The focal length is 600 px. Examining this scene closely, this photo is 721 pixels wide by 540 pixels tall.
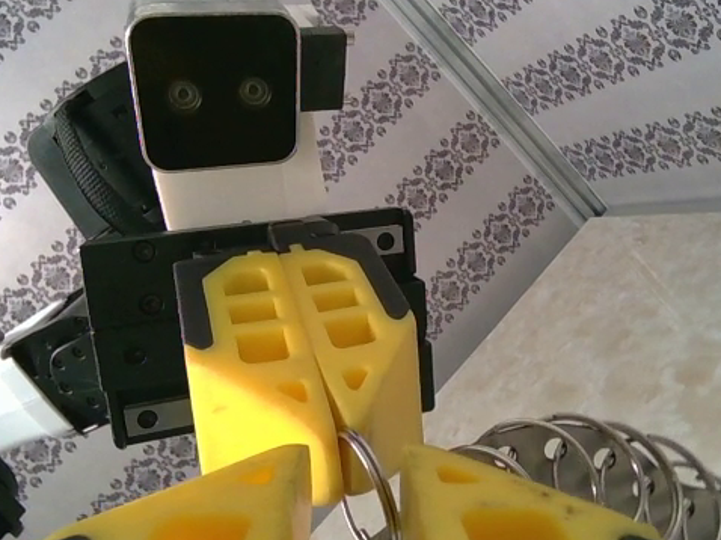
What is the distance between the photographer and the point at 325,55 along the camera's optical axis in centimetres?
16.2

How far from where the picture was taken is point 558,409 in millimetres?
615

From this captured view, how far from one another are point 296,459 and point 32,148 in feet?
0.70

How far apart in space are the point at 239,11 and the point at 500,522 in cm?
12.8

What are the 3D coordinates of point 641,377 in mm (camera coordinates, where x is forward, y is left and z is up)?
(559, -263, -101)

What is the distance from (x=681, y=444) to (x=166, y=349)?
44.4cm

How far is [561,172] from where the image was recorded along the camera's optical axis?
89.5cm

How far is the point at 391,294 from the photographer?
0.463 feet

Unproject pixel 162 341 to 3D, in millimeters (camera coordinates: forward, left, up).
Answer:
(171, 57, -21)

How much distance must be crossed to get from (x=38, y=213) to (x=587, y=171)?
0.76 metres

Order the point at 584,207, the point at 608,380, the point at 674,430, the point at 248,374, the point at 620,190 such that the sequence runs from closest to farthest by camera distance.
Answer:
the point at 248,374 < the point at 674,430 < the point at 608,380 < the point at 620,190 < the point at 584,207

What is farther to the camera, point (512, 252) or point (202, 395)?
point (512, 252)

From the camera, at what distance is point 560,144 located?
0.86 metres

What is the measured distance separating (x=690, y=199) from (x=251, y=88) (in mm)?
733

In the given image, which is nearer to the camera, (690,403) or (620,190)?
(690,403)

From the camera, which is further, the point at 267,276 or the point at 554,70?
the point at 554,70

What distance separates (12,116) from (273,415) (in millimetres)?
778

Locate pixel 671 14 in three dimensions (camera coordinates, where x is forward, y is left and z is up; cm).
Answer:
(55.4, -29.6, 24.3)

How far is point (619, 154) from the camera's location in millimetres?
781

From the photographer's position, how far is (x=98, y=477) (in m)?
0.78

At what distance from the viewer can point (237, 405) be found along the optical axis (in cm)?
11.4

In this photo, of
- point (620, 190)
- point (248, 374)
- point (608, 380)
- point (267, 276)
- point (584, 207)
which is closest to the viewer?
point (248, 374)

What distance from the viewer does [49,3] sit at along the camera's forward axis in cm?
72.8
